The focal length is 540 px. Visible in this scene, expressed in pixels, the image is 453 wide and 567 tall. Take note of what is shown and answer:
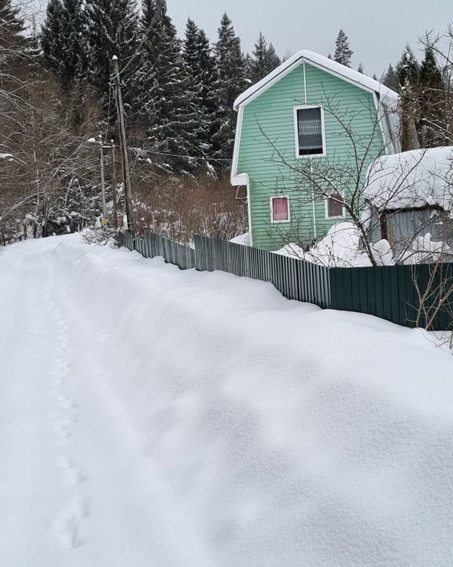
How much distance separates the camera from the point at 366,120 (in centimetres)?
1794

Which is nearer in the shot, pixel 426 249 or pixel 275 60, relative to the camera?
pixel 426 249

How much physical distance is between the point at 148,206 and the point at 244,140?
730 centimetres

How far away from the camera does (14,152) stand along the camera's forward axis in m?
21.7

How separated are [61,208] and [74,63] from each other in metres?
14.7

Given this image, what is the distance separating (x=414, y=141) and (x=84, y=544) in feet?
60.4

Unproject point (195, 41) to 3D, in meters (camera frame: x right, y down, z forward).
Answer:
(-3.16, -24.45, 54.91)

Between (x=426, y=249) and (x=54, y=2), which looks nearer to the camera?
(x=426, y=249)

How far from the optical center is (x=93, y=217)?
49250 mm

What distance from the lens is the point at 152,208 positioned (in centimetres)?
2373

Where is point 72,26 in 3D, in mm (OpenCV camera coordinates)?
(-14761, -24561, 51781)

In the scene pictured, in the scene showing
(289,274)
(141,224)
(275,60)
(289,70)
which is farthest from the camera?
(275,60)

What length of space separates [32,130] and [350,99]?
1098 inches

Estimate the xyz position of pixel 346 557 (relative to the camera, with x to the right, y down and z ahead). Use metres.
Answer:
(0.68, 1.55, 3.06)

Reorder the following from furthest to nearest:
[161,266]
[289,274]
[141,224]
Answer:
[141,224] → [161,266] → [289,274]

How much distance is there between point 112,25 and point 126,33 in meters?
1.37

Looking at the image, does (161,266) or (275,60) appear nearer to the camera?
(161,266)

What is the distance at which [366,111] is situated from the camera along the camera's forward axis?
18.1 metres

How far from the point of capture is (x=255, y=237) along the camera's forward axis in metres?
19.0

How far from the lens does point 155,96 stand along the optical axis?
160ft

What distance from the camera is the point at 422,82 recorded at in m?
19.5

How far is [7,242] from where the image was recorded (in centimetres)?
4112

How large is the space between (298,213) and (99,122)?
33.5 meters
